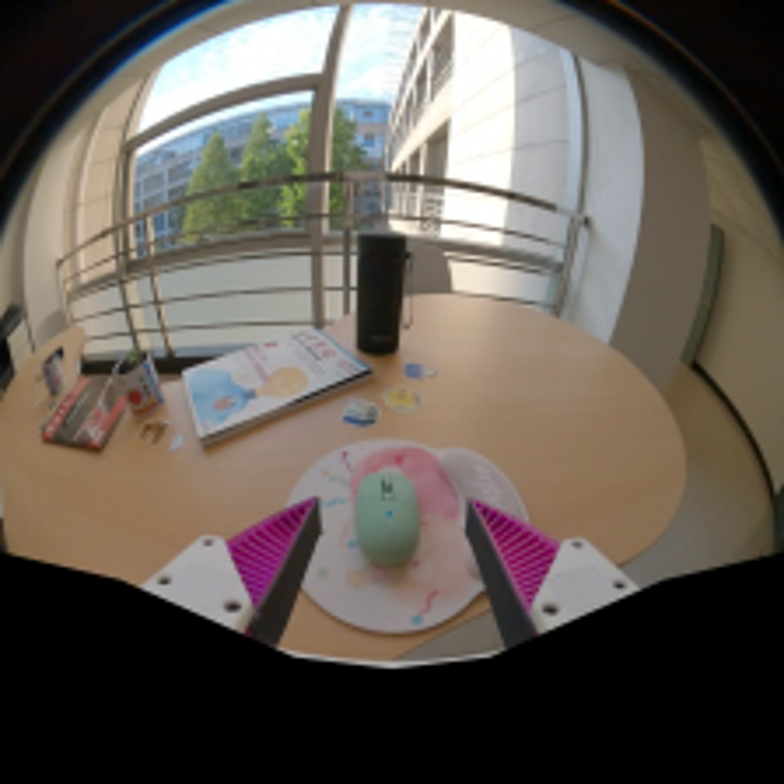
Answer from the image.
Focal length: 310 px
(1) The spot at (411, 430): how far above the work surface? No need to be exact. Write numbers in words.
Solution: Zero centimetres.
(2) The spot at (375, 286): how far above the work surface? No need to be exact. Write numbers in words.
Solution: Thirteen centimetres.
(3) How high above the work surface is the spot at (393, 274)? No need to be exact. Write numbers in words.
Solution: Fifteen centimetres.
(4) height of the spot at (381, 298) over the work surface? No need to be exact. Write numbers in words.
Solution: Eleven centimetres.
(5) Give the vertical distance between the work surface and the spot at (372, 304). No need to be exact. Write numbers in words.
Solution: Nine centimetres.
